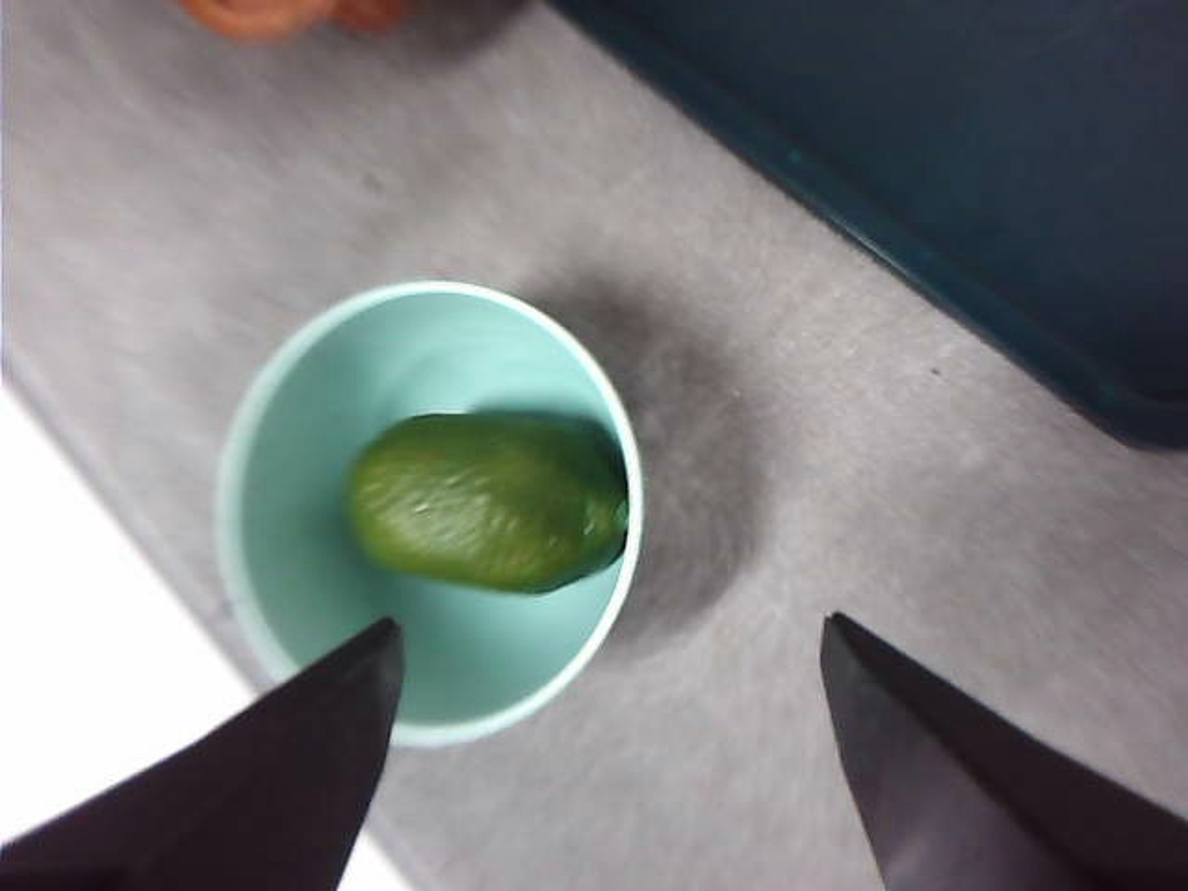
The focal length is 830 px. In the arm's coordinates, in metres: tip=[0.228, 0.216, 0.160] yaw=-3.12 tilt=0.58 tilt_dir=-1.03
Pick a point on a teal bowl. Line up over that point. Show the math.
Teal bowl: at (418, 348)
Going straight down, the gripper lands at: (747, 594)
Offset right in the picture ≈ -0.091 m
Offset up in the picture ≈ 0.072 m
Picture right, in the arm's axes = (cos(yaw), sin(yaw)) = (cos(-3.12), sin(-3.12)) = (-1.000, -0.022)
Picture up, in the arm's axes = (-sin(yaw), cos(yaw)) = (0.022, -1.000)
Move = offset right · picture right + offset up · picture up = -0.091 · (-1.000, -0.022) + 0.072 · (0.022, -1.000) = (0.093, -0.070) m
New position = tip + move = (0.228, 0.216) + (0.093, -0.070) = (0.321, 0.146) m
Length of the move = √(0.093² + (-0.070)²) = 0.116 m
Lined up before the move (within 0.02 m)? 0.116 ≥ 0.02, so no
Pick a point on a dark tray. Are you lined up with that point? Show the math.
Dark tray: at (995, 143)
Going straight down, the gripper lands at: (747, 594)
Offset right in the picture ≈ 0.072 m
Offset up in the picture ≈ 0.127 m
Picture right, in the arm's axes = (cos(yaw), sin(yaw)) = (cos(-3.12), sin(-3.12)) = (-1.000, -0.022)
Picture up, in the arm's axes = (-sin(yaw), cos(yaw)) = (0.022, -1.000)
Move = offset right · picture right + offset up · picture up = 0.072 · (-1.000, -0.022) + 0.127 · (0.022, -1.000) = (-0.069, -0.129) m
New position = tip + move = (0.228, 0.216) + (-0.069, -0.129) = (0.159, 0.087) m
Length of the move = √((-0.069)² + (-0.129)²) = 0.146 m
Lined up (within 0.02 m)? 0.146 ≥ 0.02, so no
